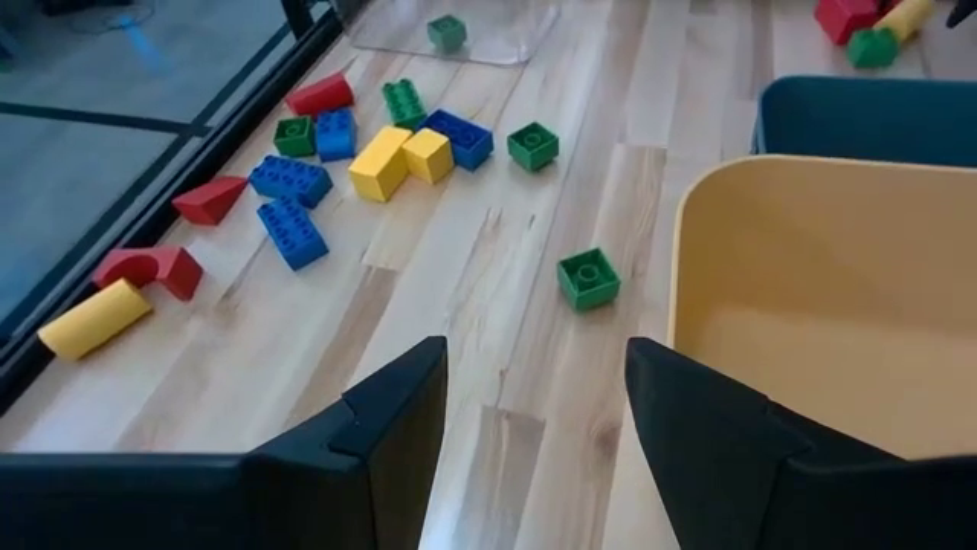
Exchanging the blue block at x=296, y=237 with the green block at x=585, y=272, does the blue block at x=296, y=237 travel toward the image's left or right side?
Right.
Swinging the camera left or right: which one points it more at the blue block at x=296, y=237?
Left.
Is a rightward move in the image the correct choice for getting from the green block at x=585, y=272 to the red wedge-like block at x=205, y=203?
No.
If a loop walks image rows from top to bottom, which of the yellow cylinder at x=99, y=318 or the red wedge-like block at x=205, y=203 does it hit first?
The red wedge-like block.
